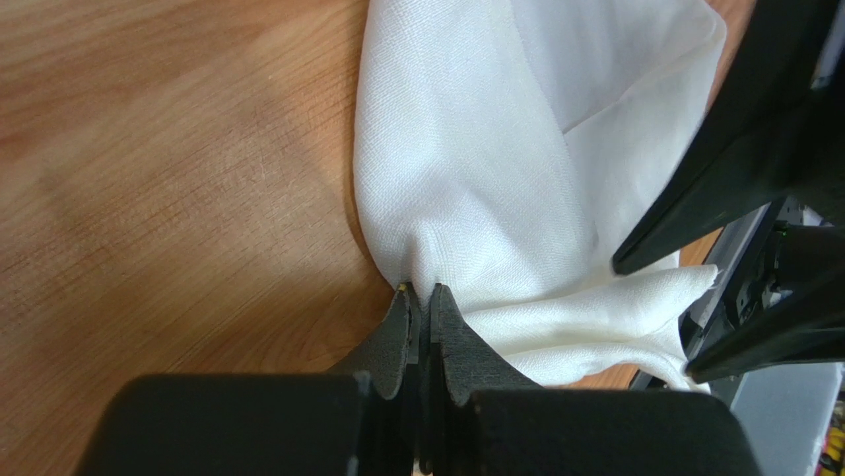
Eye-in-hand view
camera-to-textured white cloth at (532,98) distance = 17.5 cm
the textured white cloth horizontal offset from tool tip = Right: 4.3 cm
